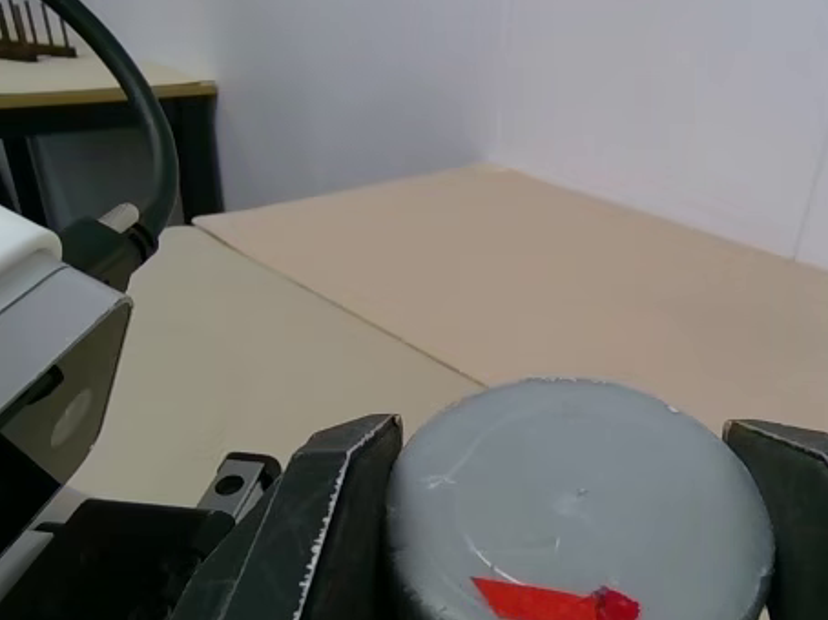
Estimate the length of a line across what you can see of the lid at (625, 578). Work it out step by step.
Real size ≈ 4.1 cm
Edges: (388, 531), (763, 606)
Apparent size = √((763 − 388)² + (606 − 531)²) = 382 px
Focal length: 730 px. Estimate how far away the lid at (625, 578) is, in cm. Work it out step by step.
Distance = focal length × real size ÷ apparent size = 730 × 4.1 ÷ 382 = 7.8 cm
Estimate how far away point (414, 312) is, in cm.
50.5
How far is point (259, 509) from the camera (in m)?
0.070
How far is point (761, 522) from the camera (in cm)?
8.4
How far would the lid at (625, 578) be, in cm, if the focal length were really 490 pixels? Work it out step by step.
Distance = focal length × real size ÷ apparent size = 490 × 4.1 ÷ 382 = 5.3 cm
